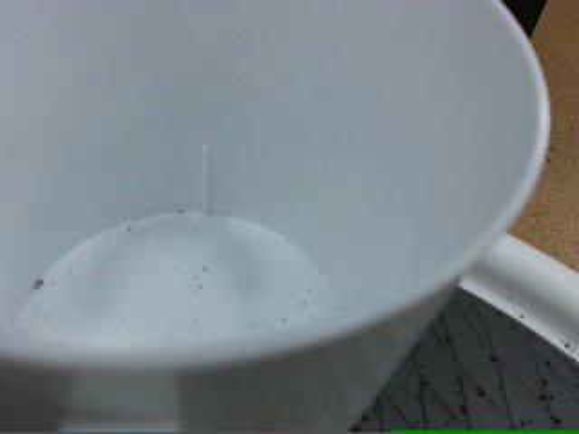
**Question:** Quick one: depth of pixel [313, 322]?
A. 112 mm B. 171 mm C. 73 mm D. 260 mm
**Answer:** A. 112 mm

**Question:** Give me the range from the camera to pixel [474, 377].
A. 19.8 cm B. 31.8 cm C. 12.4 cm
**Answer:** C. 12.4 cm

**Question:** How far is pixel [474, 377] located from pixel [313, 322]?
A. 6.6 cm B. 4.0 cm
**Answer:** B. 4.0 cm

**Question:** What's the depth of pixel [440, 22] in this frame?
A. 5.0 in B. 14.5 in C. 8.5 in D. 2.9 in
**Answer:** D. 2.9 in

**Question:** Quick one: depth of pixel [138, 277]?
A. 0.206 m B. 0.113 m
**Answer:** B. 0.113 m

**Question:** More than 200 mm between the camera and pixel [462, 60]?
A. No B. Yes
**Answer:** A. No

